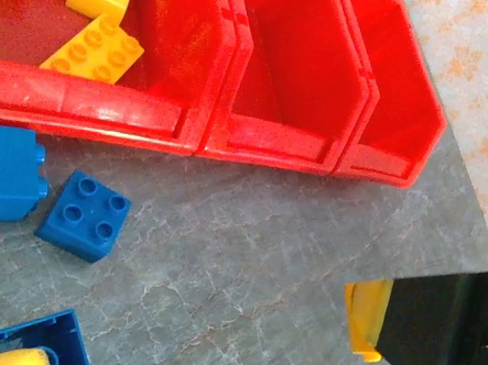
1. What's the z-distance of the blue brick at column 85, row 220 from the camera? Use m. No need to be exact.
~0.20 metres
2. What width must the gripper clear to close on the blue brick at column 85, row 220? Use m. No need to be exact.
~0.03 metres
